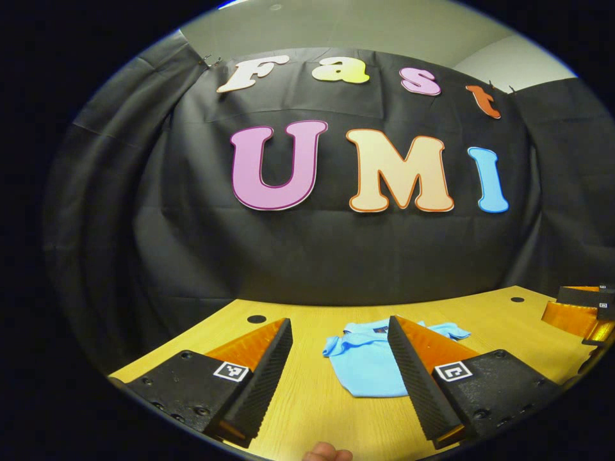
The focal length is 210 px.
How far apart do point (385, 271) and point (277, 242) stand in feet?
1.053

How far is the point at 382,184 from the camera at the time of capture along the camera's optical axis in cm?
54.2

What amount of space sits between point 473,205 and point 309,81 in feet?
2.467

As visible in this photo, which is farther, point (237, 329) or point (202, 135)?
point (202, 135)

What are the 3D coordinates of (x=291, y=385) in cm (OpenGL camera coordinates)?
(-3.9, -25.9, -22.3)

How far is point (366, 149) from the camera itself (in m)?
0.546

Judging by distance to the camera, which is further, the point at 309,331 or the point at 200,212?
the point at 200,212

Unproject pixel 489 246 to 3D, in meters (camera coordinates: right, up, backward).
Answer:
(0.592, -0.056, -0.474)

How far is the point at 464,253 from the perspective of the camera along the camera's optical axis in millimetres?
496

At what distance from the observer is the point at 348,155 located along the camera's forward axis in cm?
55.4

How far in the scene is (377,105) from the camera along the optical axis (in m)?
0.541

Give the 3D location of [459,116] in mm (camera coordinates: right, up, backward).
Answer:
(538, 503, -495)

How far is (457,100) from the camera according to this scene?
0.493 meters

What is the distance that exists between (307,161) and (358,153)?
0.491ft

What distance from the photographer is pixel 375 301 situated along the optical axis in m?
0.542

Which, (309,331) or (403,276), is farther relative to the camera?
(403,276)

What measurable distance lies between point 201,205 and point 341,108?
0.571m

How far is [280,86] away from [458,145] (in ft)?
2.207

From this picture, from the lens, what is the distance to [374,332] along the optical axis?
383mm

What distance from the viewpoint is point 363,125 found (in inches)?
21.59

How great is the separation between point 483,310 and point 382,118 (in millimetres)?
731
